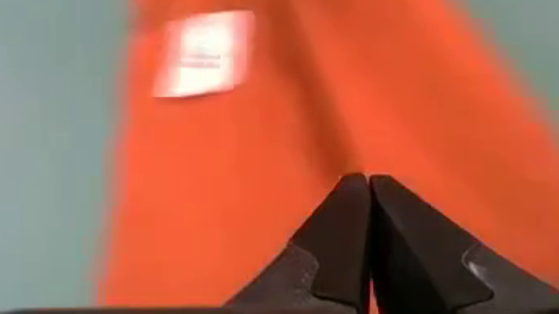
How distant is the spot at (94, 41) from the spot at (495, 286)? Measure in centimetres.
29.3 cm.

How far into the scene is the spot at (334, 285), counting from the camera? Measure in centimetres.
6.5 cm.

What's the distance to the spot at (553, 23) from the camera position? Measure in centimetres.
19.6 cm.

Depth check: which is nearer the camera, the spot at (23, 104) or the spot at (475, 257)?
The spot at (475, 257).

